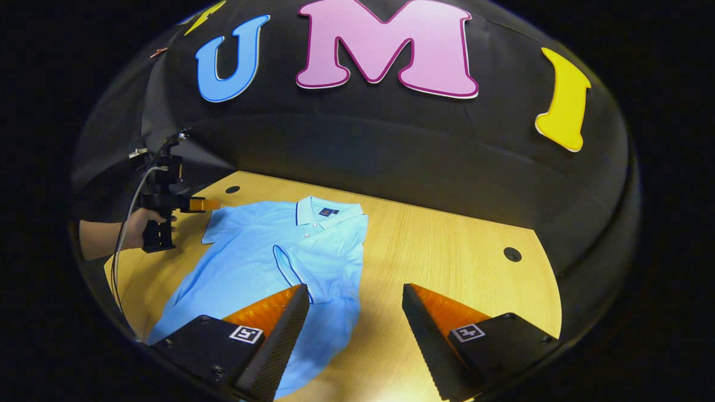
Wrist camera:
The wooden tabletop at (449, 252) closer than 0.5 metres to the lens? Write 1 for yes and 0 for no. 1
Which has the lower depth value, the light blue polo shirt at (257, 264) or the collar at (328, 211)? Pretty sure it's the light blue polo shirt.
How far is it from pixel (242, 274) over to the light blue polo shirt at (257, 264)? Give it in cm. ~4.0 centimetres
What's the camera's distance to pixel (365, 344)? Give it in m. I'd estimate 0.194 metres.
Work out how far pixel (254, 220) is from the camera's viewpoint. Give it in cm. Roughly 42.4 centimetres from the viewpoint.
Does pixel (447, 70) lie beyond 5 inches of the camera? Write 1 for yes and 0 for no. 1
